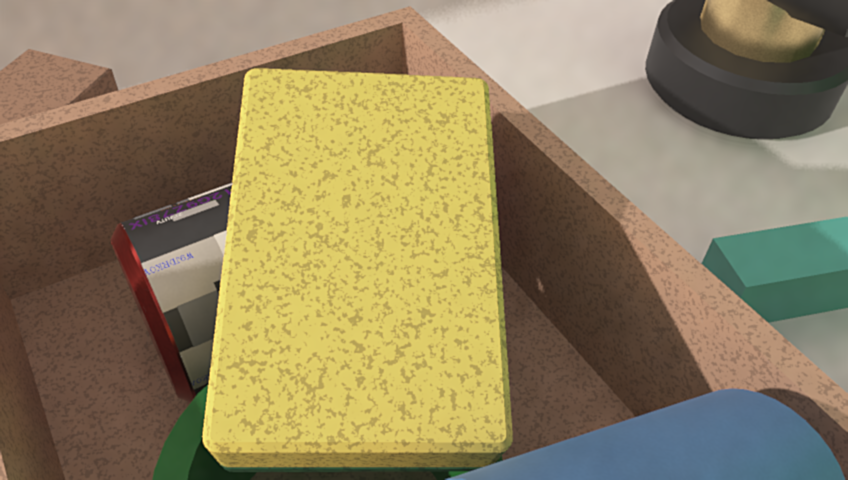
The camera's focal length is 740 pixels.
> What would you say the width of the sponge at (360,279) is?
73mm.
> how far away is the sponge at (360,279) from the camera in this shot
193mm.
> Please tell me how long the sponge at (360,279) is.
114mm.
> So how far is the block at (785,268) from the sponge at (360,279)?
182mm.
